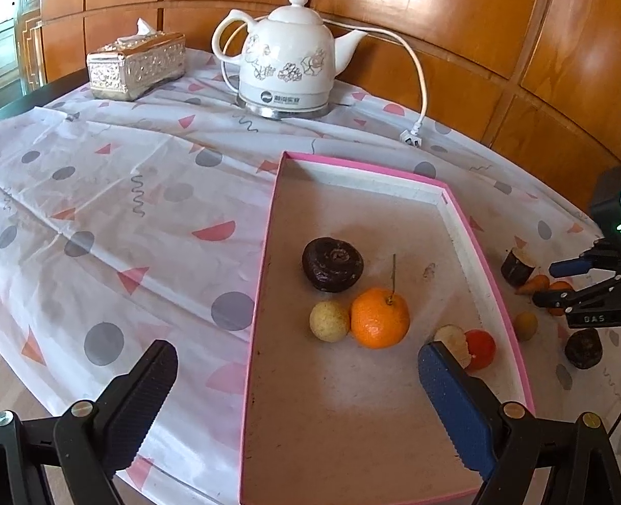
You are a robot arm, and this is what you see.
- pixel (348, 272) depth from viewpoint: 220 mm
- pixel (348, 272) / pixel (146, 307) distance: 144 mm
- camera-to-pixel (79, 279) distance: 194 mm
- viewer distance to pixel (184, 429): 150 mm
- depth at pixel (146, 307): 194 mm
- pixel (433, 316) camera range: 234 mm
- pixel (454, 142) to pixel (433, 316) dist: 381 mm
